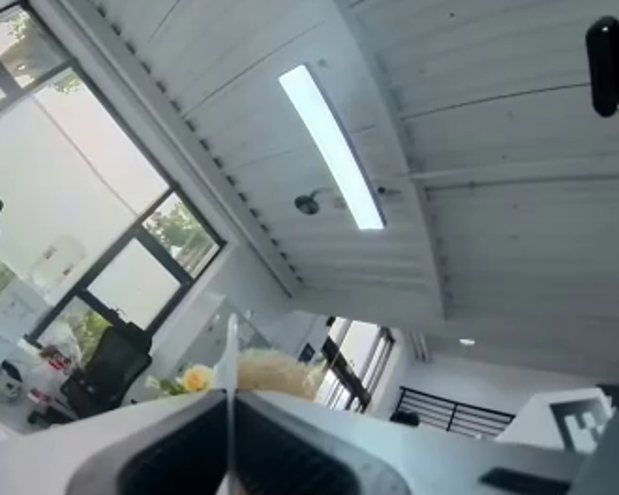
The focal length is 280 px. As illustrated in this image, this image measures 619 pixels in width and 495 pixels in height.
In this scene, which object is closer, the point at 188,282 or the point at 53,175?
the point at 53,175

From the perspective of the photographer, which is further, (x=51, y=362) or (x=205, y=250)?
(x=205, y=250)

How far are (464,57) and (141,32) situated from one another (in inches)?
94.93

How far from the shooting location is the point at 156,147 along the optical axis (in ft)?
8.013

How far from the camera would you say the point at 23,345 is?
1.356 metres

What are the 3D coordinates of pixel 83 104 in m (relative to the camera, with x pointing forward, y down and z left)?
(1.965, -1.432, 2.066)

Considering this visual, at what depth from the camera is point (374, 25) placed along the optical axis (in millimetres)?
1383

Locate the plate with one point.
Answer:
(233, 390)

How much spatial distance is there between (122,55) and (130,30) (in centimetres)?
23.9

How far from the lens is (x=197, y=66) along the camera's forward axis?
194.3 cm

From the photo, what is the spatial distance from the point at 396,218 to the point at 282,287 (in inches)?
73.24

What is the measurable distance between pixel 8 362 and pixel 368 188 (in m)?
2.801

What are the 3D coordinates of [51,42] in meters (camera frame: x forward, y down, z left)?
(1.611, -2.056, 2.296)

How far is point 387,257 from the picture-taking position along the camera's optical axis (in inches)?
109.37

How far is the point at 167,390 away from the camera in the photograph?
434mm

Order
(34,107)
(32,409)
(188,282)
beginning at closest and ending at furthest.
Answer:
(32,409), (34,107), (188,282)

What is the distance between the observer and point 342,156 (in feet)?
5.581

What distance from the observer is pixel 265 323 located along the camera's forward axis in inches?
135.84
